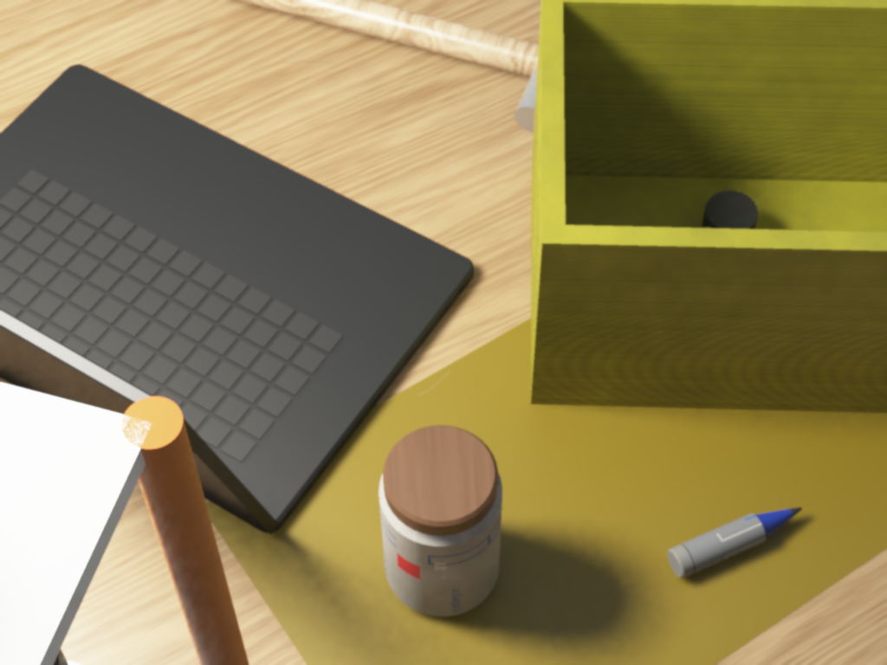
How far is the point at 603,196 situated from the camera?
1.13m

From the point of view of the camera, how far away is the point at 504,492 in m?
1.01

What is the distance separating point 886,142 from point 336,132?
38.3 cm

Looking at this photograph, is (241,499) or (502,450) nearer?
(241,499)

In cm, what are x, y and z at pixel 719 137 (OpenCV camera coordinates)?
(18.7, -13.2, 110.6)

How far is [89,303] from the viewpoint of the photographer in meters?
1.07

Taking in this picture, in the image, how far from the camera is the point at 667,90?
1070 mm

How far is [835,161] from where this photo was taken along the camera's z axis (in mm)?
1123

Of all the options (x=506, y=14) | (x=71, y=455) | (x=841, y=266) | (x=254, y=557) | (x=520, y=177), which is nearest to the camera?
(x=71, y=455)

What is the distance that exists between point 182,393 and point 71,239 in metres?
0.15

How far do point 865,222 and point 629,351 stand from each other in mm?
237

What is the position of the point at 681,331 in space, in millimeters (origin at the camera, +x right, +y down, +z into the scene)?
(141, -1, 969)

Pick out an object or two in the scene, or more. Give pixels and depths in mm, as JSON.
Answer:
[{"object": "hammer", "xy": [425, 38], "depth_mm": 1198}, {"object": "marker", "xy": [726, 541], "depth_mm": 968}]

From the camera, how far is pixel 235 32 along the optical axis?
123.0 cm

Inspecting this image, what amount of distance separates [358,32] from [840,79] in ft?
1.21

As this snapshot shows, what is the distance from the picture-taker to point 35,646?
0.45m

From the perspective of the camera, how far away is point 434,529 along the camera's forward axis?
2.853 ft

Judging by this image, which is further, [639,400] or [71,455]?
[639,400]
